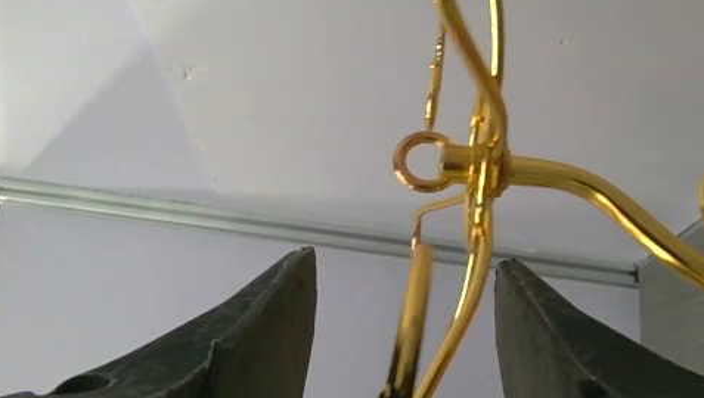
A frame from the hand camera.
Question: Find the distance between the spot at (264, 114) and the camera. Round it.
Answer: 67 centimeters.

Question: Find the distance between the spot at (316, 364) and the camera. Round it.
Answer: 88 centimeters.

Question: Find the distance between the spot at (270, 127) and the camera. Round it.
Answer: 70 centimeters.

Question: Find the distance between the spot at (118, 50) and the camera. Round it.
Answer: 61 centimeters.

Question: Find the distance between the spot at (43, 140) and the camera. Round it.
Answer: 83 centimeters.

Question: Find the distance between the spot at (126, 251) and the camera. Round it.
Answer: 94 centimeters.

